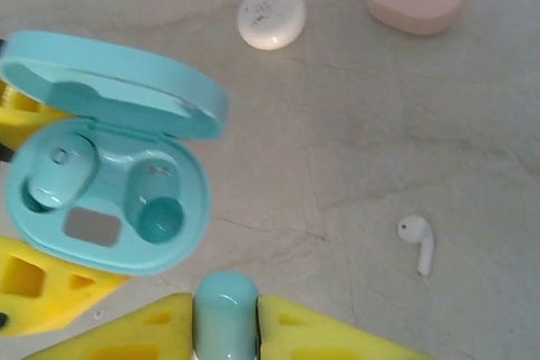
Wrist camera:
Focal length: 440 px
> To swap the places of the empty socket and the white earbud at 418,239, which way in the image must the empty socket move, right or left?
right
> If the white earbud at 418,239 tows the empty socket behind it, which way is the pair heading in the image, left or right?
right
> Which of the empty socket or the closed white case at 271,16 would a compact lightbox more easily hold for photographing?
the empty socket
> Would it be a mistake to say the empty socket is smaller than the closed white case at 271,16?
no
